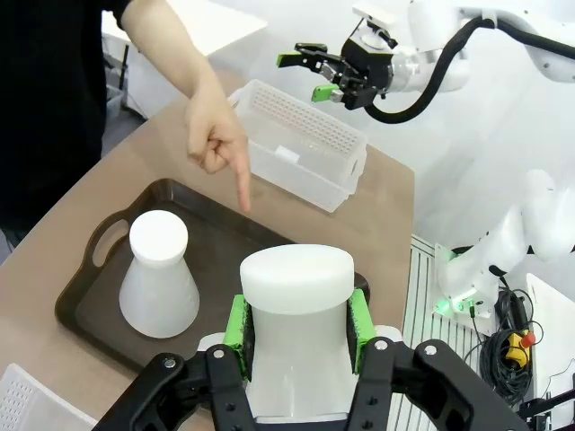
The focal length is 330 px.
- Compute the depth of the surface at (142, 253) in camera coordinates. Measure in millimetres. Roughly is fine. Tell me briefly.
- 253 mm from the camera.
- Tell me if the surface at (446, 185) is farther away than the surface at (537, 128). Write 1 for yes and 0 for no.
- 1
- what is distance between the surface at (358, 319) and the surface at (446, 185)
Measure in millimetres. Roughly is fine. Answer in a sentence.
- My estimate is 1742 mm.
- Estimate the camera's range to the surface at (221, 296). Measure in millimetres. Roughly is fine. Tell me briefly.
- Looks like 437 mm.
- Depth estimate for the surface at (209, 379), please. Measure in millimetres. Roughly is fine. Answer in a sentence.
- Its depth is about 92 mm.
